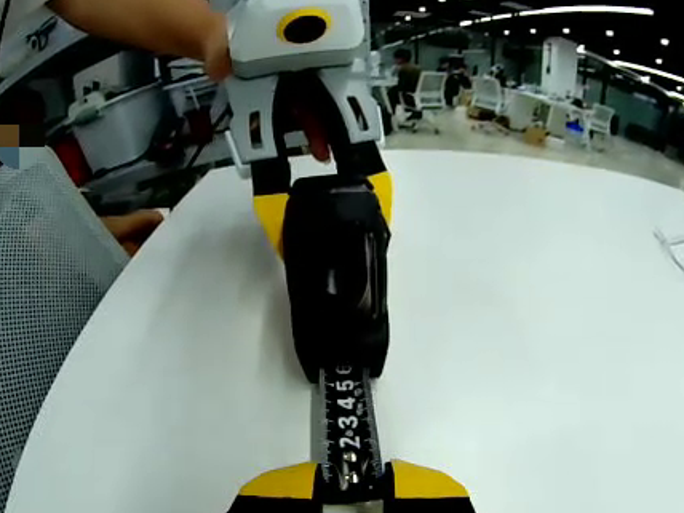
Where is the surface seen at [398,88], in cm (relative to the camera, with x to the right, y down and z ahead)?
(60.4, -187.7, 339.6)

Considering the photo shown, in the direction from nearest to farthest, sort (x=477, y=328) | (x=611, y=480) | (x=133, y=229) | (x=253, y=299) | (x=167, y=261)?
(x=611, y=480) → (x=477, y=328) → (x=253, y=299) → (x=167, y=261) → (x=133, y=229)

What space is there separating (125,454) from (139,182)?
1.226 metres

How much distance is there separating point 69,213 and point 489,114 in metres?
4.547

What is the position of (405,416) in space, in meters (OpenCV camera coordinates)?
(0.028, 0.072, 0.139)

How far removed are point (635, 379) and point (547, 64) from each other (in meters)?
5.716

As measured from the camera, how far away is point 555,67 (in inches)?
151.09

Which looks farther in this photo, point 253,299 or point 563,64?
point 563,64

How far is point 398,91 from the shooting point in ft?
11.186

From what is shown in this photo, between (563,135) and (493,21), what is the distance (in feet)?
7.771

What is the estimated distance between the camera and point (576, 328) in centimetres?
17.6

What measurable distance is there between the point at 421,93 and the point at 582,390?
12.196ft

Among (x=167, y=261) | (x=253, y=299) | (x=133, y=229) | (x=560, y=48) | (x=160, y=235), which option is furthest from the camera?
(x=560, y=48)

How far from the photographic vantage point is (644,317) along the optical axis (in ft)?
0.585

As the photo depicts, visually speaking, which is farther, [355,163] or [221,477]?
[355,163]

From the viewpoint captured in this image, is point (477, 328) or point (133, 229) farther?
point (133, 229)

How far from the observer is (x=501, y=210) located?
315mm

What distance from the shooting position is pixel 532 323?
18.3cm

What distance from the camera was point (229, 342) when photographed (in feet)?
0.595

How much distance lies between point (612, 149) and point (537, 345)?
5043mm

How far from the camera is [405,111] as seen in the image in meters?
3.493

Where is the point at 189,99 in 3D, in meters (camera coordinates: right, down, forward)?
(-0.583, -0.616, 1.111)

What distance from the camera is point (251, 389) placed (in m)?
0.154
